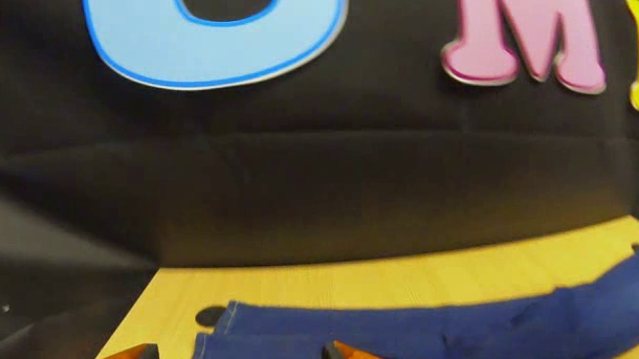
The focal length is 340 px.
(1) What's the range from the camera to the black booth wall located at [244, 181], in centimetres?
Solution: 46.8
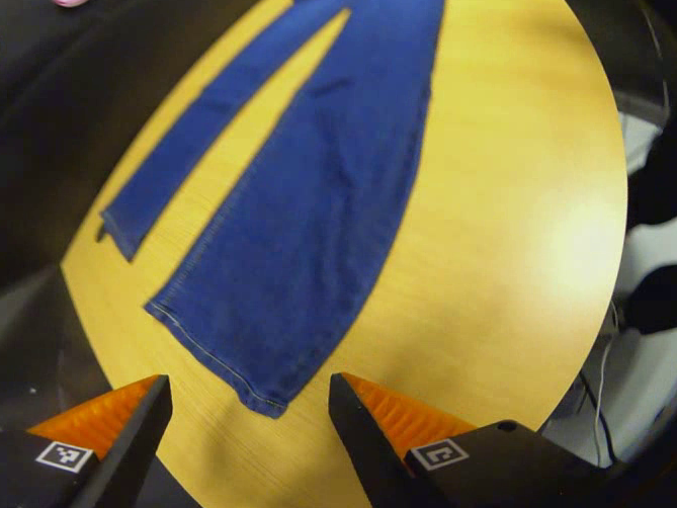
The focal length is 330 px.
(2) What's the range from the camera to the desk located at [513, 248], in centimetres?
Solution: 18.9
